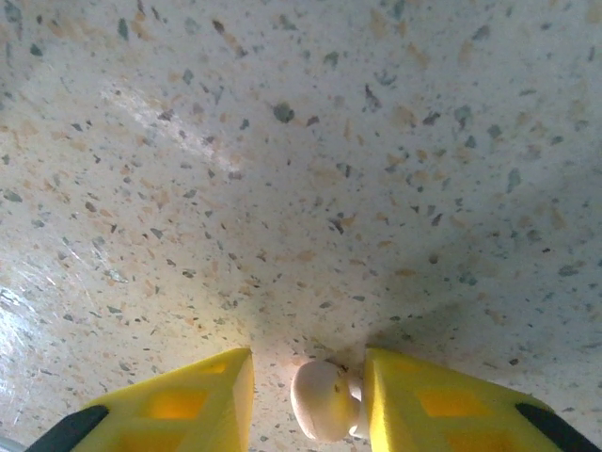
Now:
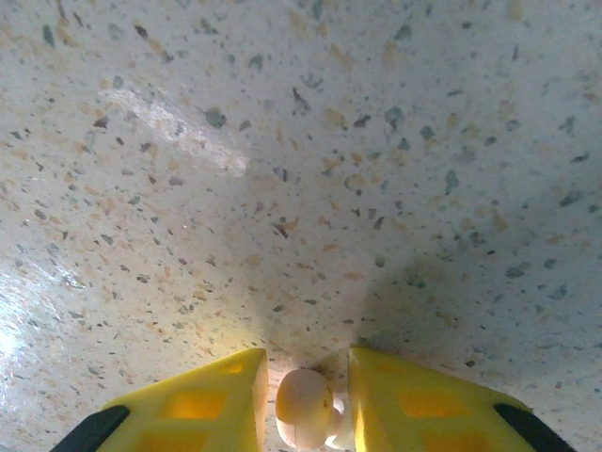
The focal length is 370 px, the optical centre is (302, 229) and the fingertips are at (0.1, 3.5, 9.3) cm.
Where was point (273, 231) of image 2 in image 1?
[329, 226]
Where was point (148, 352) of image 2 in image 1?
[184, 348]
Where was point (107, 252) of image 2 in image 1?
[155, 246]
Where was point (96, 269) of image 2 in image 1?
[141, 263]
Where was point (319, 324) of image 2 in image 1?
[365, 320]
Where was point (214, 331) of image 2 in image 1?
[256, 328]
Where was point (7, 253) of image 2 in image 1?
[51, 246]
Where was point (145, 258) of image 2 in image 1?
[193, 252]
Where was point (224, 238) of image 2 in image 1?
[278, 233]
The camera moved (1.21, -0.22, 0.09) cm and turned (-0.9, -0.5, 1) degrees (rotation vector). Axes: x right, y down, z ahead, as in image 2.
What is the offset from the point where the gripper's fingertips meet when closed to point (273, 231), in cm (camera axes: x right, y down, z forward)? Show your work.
In image 1: (329, 226)
Lens distortion: small
Corrected for the turn = (329, 226) rotated by (0.9, 0.5, -1) degrees = (332, 220)
Parallax in x = 332 - 273 = 59 px
Pixels from centre = 332 - 302 = 30 px
Depth = (focal length * move right - pixels from centre * move ahead) / parallax = (370 * 1.21 - 30 * 0.09) / 59 = (447.7 - 2.7) / 59 = 445 / 59 = 7.5 cm
Right of the camera = (x - centre x) * depth / focal length = (273 - 302) * 7.5 / 370 = -0.6 cm
Down from the camera = (y - centre y) * depth / focal length = (231 - 229) * 7.5 / 370 = 0.0 cm
From the fingertips = (right, down, depth) - fingertips = (-0.6, 0.0, 7.5) - (0.1, 3.5, 9.3) = (-0.7, -3.5, -1.8) cm
Is that point where the fingertips would close? no
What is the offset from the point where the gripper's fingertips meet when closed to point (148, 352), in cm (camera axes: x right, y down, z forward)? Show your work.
In image 1: (184, 348)
Lens distortion: small
Corrected for the turn = (184, 348) rotated by (0.9, 0.5, -1) degrees = (190, 343)
Parallax in x = 190 - 148 = 42 px
Pixels from centre = 190 - 302 = -112 px
Depth = (focal length * move right - pixels from centre * move ahead) / parallax = (370 * 1.21 - (-112) * 0.09) / 42 = (447.7 - (-10.08)) / 42 = 457.78 / 42 = 10.9 cm
Right of the camera = (x - centre x) * depth / focal length = (148 - 302) * 10.9 / 370 = -4.5 cm
Down from the camera = (y - centre y) * depth / focal length = (352 - 229) * 10.9 / 370 = 3.6 cm
From the fingertips = (right, down, depth) - fingertips = (-4.5, 3.6, 10.9) - (0.1, 3.5, 9.3) = (-4.6, 0.1, 1.6) cm
Is that point where the fingertips would close? maybe
